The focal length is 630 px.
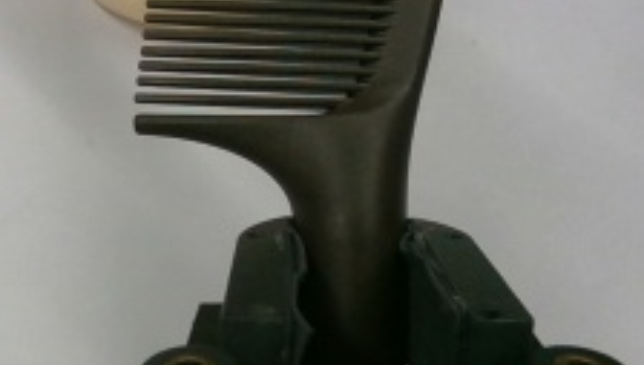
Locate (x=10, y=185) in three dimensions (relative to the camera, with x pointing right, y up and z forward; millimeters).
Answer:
(-100, -1, 195)

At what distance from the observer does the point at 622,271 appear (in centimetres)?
19.9

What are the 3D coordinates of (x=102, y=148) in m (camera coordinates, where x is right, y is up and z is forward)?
(-0.073, 0.011, 0.206)

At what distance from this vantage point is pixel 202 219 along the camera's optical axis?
195 millimetres

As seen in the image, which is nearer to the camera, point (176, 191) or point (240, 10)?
point (240, 10)

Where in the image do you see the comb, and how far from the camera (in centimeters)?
(323, 21), 9.9 centimeters

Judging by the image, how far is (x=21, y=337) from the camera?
169 millimetres

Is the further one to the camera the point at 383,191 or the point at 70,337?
the point at 70,337

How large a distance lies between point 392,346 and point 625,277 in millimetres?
135

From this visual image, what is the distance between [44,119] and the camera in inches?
8.25

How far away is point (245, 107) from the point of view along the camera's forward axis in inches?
3.86

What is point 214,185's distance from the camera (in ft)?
0.662

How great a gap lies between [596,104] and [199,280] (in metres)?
0.157

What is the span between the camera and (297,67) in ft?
0.323

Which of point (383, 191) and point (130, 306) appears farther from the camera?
point (130, 306)

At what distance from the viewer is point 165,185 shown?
200 mm

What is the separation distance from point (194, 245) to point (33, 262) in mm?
48

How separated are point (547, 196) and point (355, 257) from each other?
13.7cm
